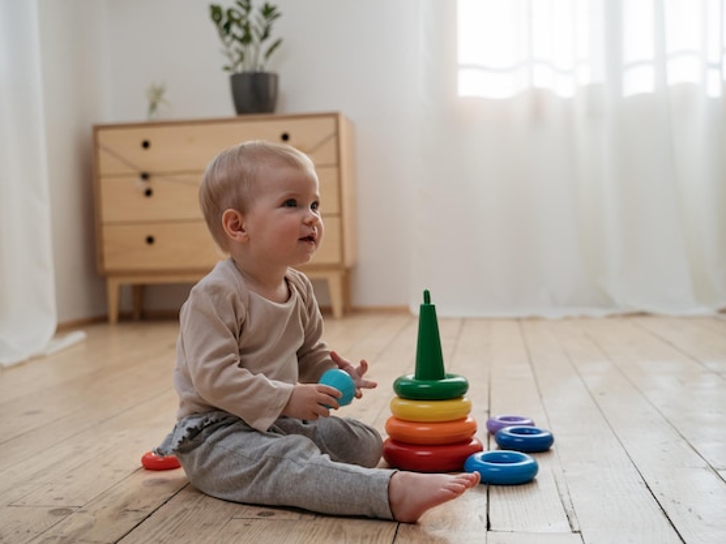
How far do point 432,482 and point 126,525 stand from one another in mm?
373

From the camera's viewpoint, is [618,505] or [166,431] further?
[166,431]

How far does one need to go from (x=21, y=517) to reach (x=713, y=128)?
2.98 meters

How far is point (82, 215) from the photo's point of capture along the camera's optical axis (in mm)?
3638

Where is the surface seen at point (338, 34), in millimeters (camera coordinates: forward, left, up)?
(3655, 105, 1031)

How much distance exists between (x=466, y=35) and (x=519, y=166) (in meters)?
0.57

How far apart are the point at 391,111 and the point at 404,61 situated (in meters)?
0.22

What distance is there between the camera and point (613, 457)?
1257 millimetres

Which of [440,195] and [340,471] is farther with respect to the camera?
[440,195]

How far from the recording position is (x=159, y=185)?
3.44m

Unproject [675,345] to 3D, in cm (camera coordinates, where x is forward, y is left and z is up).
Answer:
(241, -90, -21)

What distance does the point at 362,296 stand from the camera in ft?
12.2

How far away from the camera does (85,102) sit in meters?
3.67

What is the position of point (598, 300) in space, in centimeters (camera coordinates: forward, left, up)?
(339, -95, -12)

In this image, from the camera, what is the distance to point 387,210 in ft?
12.1

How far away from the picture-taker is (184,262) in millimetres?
3435

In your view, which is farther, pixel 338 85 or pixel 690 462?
pixel 338 85

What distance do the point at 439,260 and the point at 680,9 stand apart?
53.8 inches

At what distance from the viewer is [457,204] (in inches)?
137

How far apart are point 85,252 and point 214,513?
2.83m

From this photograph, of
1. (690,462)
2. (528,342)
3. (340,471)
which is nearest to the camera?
(340,471)

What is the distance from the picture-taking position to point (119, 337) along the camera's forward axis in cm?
307

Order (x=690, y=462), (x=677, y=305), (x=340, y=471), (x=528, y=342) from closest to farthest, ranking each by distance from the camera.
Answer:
(x=340, y=471) < (x=690, y=462) < (x=528, y=342) < (x=677, y=305)
